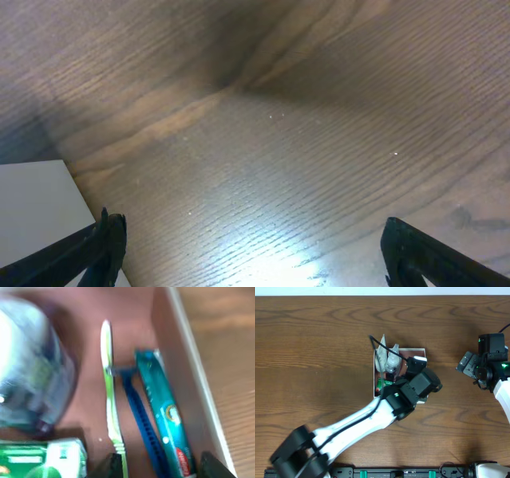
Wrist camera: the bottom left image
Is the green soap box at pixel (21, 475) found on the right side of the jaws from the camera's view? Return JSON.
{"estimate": false}
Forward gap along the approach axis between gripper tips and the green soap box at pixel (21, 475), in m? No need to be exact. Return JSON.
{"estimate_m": 0.06}
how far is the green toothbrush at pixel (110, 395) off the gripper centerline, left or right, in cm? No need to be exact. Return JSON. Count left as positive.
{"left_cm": 4}
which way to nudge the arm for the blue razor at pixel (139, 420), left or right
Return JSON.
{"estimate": "left"}
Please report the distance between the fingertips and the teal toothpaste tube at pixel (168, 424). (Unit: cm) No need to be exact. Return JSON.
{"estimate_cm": 12}
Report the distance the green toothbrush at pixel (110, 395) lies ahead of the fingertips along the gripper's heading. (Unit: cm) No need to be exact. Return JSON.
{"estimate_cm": 13}
